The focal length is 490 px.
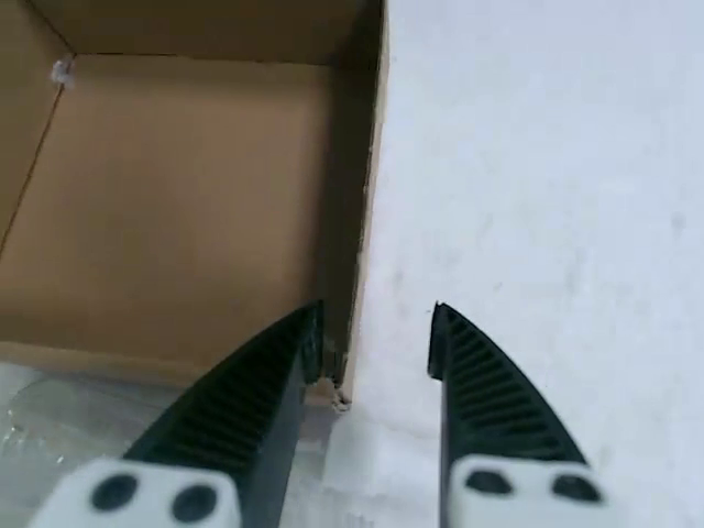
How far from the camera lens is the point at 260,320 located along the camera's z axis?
0.701 feet

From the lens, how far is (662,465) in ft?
0.60

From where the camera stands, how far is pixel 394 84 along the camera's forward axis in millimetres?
260

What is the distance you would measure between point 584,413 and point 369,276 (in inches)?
3.98

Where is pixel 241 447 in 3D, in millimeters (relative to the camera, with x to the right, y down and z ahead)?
(-22, 32, 88)

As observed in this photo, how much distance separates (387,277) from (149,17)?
6.75 inches

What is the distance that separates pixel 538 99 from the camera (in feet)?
0.83

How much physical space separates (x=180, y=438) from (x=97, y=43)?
0.25m

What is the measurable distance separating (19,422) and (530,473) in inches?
7.78

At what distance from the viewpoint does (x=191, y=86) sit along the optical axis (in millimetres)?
258

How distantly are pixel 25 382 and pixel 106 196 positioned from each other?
0.294 feet

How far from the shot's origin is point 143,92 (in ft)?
0.85

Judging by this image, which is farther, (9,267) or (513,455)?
(9,267)

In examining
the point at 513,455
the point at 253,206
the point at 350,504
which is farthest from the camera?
the point at 253,206

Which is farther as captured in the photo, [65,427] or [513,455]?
[65,427]

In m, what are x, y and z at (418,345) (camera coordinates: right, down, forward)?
(0.022, 0.033, 0.203)

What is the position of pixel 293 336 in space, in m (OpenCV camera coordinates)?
(-0.018, 0.018, 0.121)

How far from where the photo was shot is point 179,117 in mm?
252

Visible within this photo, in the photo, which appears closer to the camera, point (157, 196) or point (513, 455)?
point (513, 455)

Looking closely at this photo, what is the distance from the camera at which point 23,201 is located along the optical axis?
0.783 ft

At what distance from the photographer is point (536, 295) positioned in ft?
0.68

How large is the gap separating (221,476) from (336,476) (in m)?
0.11

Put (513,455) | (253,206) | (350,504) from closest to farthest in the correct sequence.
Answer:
(513,455) < (350,504) < (253,206)
